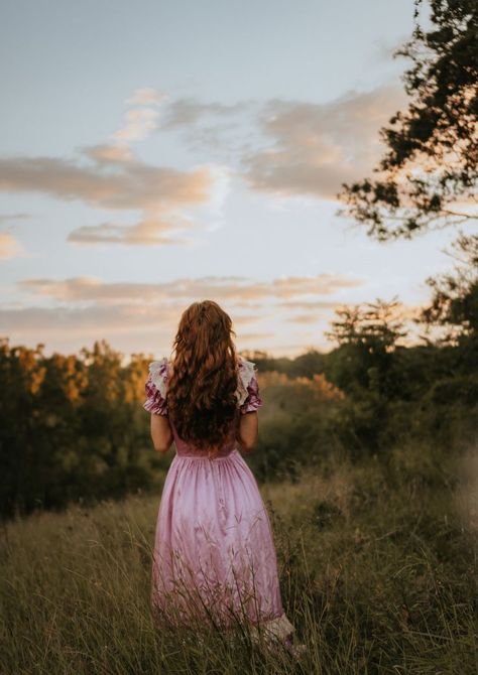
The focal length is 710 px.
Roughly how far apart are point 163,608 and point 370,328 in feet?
27.5

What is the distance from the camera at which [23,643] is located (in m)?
4.20

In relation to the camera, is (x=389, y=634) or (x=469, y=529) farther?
(x=469, y=529)

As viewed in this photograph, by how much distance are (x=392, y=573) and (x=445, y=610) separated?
74 cm

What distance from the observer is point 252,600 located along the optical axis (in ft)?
13.1

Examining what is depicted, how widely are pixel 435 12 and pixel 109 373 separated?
67.7 ft

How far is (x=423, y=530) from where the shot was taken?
7.03m

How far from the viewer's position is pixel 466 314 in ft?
33.0

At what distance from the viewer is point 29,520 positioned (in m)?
12.3

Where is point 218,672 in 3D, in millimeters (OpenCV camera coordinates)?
(-100, 1622, 3445)

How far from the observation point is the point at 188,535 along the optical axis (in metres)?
4.19

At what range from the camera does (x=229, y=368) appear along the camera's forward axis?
420 centimetres

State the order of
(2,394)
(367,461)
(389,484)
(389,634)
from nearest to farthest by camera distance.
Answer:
1. (389,634)
2. (389,484)
3. (367,461)
4. (2,394)

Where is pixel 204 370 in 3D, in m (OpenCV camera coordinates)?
(-0.20, 0.19, 4.12)

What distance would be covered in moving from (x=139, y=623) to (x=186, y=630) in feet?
0.81

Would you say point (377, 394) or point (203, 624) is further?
point (377, 394)

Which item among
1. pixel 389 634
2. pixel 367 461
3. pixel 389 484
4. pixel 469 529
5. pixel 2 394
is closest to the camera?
pixel 389 634

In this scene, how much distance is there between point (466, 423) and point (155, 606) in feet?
23.0

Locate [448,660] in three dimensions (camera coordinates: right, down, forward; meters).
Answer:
(0.97, 1.50, 3.31)

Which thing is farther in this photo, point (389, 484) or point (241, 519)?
point (389, 484)

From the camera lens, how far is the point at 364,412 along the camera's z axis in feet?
39.2

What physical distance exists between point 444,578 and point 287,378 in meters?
30.0

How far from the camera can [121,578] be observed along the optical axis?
5004mm
